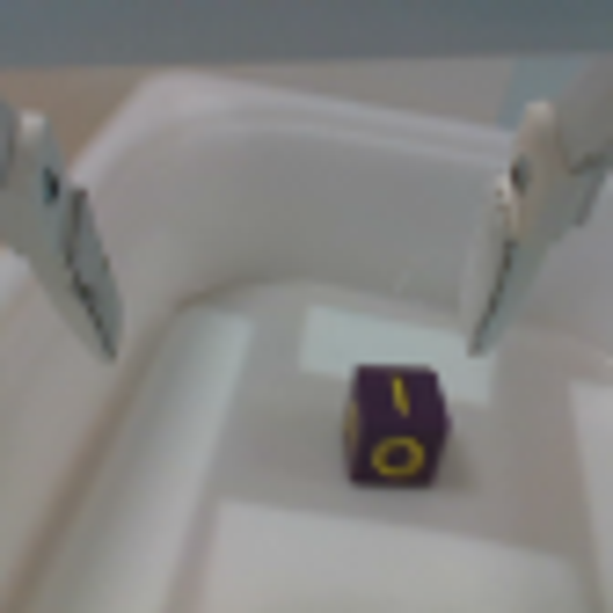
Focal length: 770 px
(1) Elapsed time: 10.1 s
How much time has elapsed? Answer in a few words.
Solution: 10.1 s
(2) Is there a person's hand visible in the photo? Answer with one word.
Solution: No
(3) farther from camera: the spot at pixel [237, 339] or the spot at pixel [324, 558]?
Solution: the spot at pixel [237, 339]
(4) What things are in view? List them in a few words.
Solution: Gripper fingers, a marked cube, a pale container
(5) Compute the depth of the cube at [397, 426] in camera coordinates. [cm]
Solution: 28.9 centimeters
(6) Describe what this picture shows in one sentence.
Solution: A dark purple cube with yellow markings sits in a pale, round-cornered container, with two gripper fingers on either side of the view.
